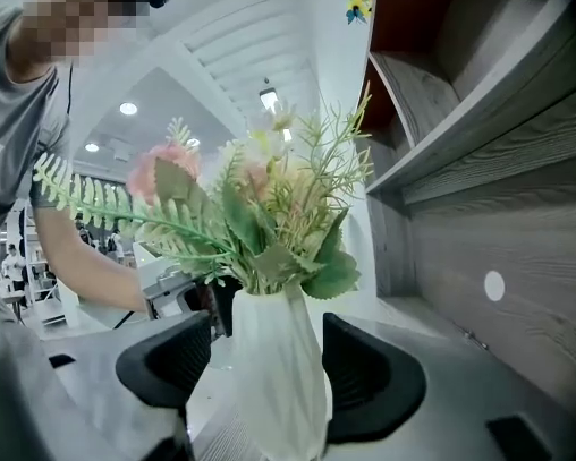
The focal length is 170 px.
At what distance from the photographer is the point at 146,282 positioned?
0.150m

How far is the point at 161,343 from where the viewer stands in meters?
0.047

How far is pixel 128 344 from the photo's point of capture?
4.0 centimetres

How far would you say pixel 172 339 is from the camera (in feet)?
0.173

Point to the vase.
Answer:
[285, 383]

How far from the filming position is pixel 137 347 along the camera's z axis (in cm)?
4.1

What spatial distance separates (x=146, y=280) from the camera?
0.492 feet

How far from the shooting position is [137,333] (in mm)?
46
